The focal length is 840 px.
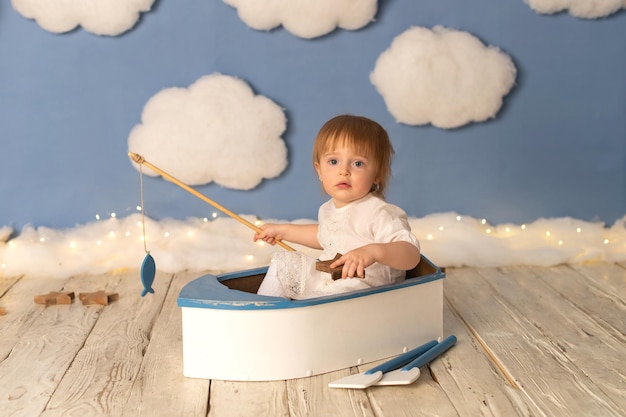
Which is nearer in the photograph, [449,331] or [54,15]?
[449,331]

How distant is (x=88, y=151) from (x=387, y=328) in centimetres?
112

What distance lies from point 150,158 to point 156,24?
369mm

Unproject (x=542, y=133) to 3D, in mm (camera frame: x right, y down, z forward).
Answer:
(658, -215, 2406)

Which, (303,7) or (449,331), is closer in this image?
(449,331)

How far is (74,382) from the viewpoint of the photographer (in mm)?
1551

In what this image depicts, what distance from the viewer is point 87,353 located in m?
1.70

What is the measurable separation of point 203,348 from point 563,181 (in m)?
1.33

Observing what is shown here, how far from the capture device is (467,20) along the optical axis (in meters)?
2.35

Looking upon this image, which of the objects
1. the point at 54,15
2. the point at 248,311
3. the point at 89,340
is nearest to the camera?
the point at 248,311

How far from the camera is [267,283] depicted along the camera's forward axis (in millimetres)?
1699

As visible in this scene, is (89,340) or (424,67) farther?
(424,67)

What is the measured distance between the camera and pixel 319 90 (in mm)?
2363

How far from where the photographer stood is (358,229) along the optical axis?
5.67 feet

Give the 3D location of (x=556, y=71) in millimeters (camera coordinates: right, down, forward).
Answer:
(692, -389, 2387)

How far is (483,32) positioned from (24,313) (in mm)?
1425

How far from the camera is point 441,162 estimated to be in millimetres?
2400

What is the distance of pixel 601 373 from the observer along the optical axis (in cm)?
158

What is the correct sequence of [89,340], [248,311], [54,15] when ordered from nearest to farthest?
[248,311]
[89,340]
[54,15]

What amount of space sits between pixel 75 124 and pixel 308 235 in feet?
2.87

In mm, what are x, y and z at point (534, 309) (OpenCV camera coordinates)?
(521, 237, 1974)

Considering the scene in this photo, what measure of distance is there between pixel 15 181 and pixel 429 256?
118 cm

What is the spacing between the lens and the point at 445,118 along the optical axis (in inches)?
92.8
